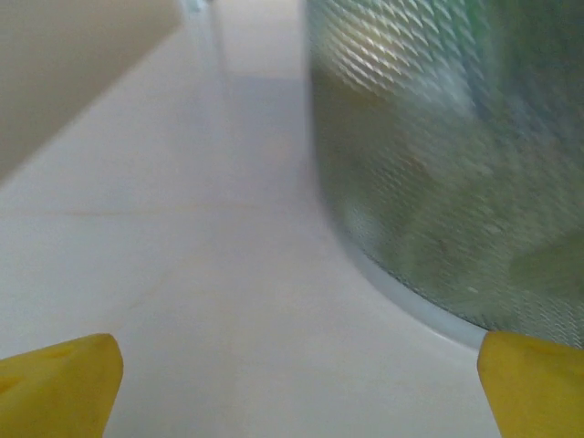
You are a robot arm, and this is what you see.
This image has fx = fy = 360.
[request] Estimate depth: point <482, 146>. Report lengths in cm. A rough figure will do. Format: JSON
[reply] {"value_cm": 10}
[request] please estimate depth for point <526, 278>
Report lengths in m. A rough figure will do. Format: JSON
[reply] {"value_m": 0.12}
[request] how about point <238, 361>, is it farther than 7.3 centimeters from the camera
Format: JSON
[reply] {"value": true}
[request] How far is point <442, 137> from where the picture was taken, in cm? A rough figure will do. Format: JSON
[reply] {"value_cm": 10}
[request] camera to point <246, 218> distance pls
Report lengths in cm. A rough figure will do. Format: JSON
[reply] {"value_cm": 19}
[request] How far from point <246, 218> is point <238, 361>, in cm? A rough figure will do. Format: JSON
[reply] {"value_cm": 7}
